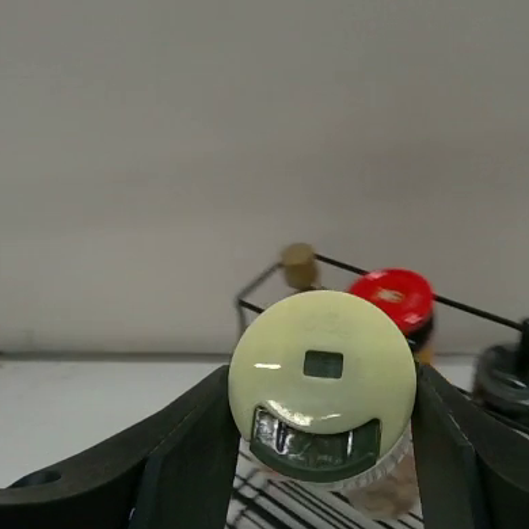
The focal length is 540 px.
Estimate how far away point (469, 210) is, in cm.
56.9
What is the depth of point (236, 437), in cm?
13.2
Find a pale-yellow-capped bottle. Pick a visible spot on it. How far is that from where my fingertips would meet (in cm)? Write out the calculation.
Where the fingertips would meet: pixel (327, 375), depth ~ 14.9 cm
Pale-yellow-capped bottle: pixel (323, 370), depth ~ 13.0 cm
Forward = object depth - fingertip depth = 13.0 - 14.9 = -1.9 cm
Right of the fingertips ~ 0.0 cm
Down from the fingertips ~ -0.4 cm
Straight-line distance = sqrt(forward**2 + right**2 + down**2) = sqrt((-1.9)**2 + 0.0**2 + (-0.4)**2) = 1.9 cm
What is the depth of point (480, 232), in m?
0.585
